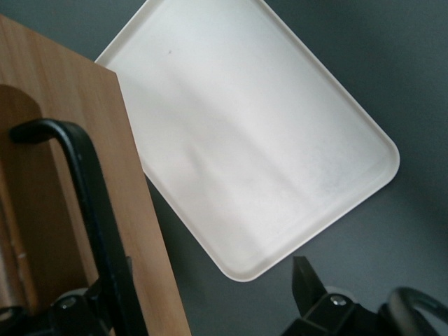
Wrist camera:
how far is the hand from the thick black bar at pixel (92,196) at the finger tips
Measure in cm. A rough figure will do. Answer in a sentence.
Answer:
The gap between the jaw tips and the thick black bar at pixel (92,196) is about 8 centimeters.
